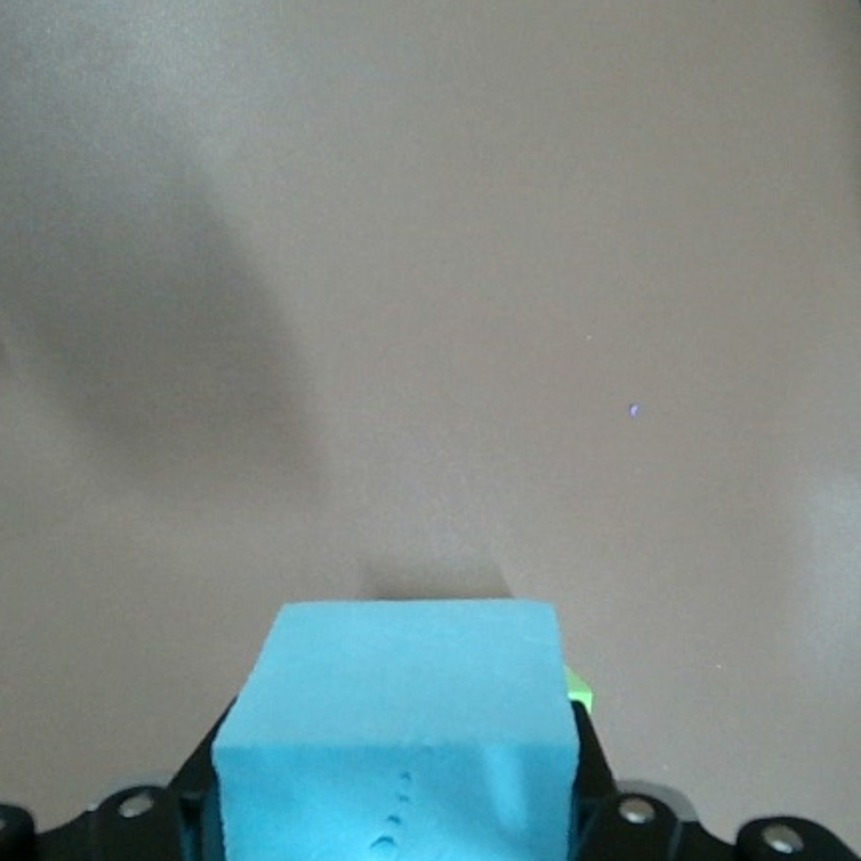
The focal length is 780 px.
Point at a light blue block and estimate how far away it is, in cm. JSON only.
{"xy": [396, 750], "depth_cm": 12.0}
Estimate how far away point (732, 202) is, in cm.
35.5
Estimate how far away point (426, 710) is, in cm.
12.9
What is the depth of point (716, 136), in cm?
34.8
